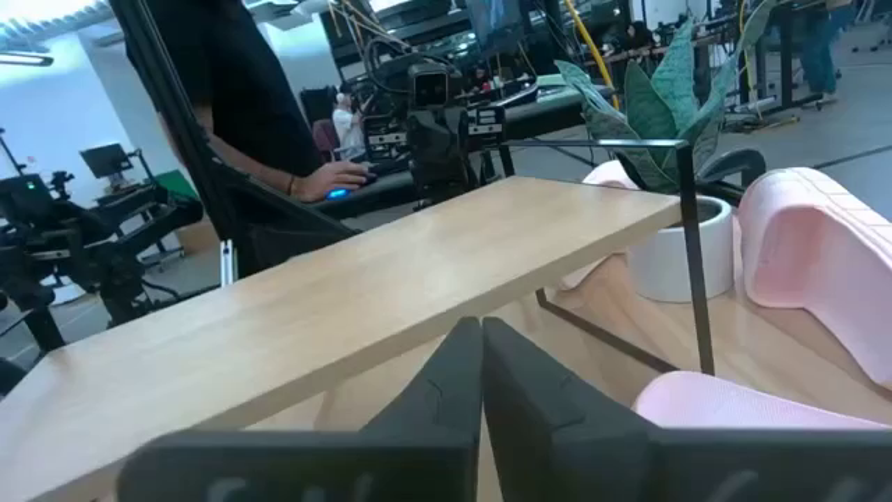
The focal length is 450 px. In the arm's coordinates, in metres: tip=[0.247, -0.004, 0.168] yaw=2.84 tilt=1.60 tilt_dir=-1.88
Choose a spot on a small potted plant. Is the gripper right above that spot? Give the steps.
Small potted plant: pixel (664, 116)
Where the gripper would land: (526, 466)
Gap right in the image ≈ 0.188 m
Gap up in the image ≈ 0.322 m
Image right, in the arm's axes = (cos(yaw), sin(yaw)) = (cos(2.84), sin(2.84)) = (-0.955, 0.297)
Image up, in the arm's axes = (-sin(yaw), cos(yaw)) = (-0.297, -0.955)
Move = gap right · image right + gap up · image up = 0.188 · (-0.955, 0.297) + 0.322 · (-0.297, -0.955) = (-0.275, -0.252) m
New position = tip + move = (0.247, -0.004) + (-0.275, -0.252) = (-0.028, -0.256) m
Distance to move = √((-0.275)² + (-0.252)²) = 0.373 m
Lined up (within 0.02 m)? 0.373 ≥ 0.02, so no
